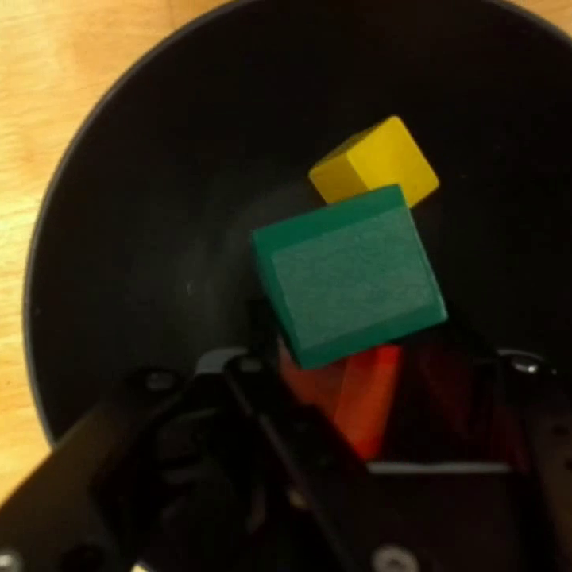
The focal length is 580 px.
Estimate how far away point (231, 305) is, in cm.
20.4
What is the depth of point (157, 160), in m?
0.169
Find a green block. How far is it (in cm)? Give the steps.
Location: (345, 268)
Opposite edges: (272, 304), (423, 249)
Apparent span = √((423 - 272)² + (304 - 249)²) = 161 px
Real span ≈ 4.0 cm
Distance = focal length · real span / apparent span = 580 · 4.0 / 161 = 14.4 cm
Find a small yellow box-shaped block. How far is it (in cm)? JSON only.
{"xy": [376, 161], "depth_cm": 17.3}
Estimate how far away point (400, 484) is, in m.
0.091
